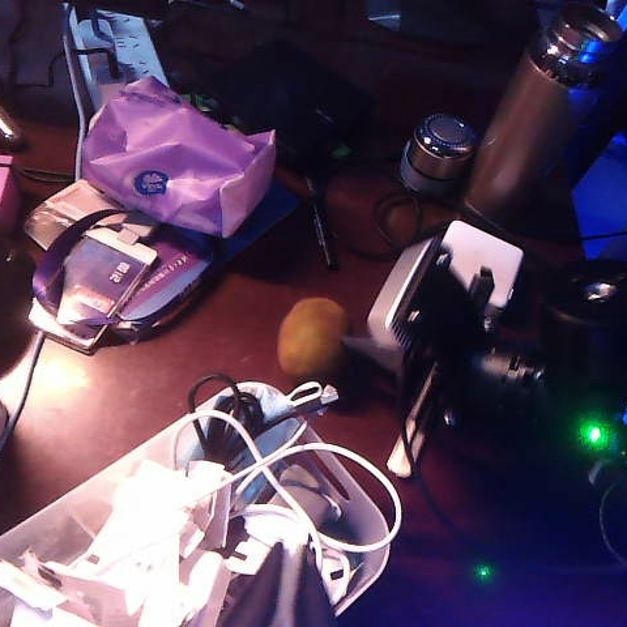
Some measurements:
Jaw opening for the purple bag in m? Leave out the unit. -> 0.095
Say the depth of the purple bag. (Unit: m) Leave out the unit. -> 0.485
